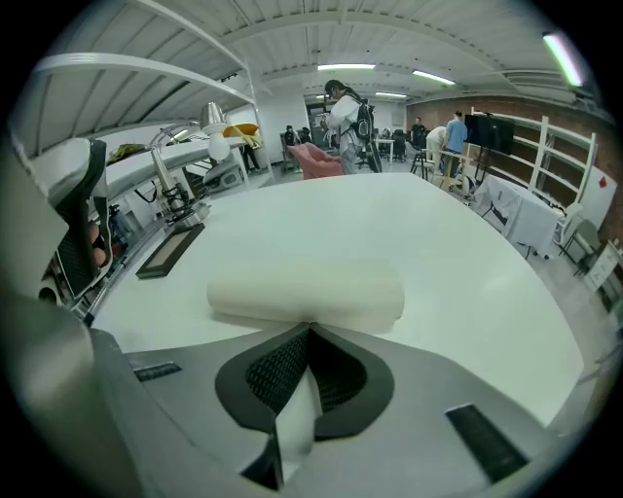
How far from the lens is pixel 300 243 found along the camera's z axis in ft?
0.66

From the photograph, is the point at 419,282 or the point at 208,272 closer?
the point at 419,282

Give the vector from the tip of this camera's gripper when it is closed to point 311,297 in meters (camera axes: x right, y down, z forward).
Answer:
(0.006, -0.019, -0.007)

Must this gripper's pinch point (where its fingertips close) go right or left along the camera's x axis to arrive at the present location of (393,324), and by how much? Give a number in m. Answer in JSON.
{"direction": "right", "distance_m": 0.073}

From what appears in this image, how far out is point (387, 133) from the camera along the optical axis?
3.69 m

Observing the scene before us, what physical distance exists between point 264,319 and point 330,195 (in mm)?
286

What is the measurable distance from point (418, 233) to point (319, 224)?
14.8 centimetres

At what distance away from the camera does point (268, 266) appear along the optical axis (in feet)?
0.39

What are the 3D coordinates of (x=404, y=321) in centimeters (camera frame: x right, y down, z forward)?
(7.6, 6.0, 10.2)

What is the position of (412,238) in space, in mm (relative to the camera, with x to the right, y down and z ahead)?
(134, -13, 175)

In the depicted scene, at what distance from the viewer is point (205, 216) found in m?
0.35

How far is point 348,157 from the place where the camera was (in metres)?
1.46

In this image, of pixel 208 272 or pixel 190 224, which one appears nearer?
pixel 208 272

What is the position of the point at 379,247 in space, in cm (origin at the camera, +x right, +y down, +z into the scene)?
(8.3, -0.1, 17.2)

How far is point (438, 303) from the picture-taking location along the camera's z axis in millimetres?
104

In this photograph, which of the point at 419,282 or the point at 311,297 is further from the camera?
the point at 419,282

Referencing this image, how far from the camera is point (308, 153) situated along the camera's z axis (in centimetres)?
180.2

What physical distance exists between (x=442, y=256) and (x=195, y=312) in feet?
0.97

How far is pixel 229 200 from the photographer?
430 mm

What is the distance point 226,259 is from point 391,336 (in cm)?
21.9

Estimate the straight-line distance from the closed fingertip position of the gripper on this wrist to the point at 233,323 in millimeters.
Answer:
72

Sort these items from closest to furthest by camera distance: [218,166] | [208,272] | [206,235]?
[208,272]
[206,235]
[218,166]

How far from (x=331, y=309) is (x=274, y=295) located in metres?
0.04

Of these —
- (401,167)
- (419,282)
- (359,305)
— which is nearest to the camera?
(359,305)

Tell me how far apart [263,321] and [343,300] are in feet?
0.25

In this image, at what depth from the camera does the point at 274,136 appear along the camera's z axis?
3764mm
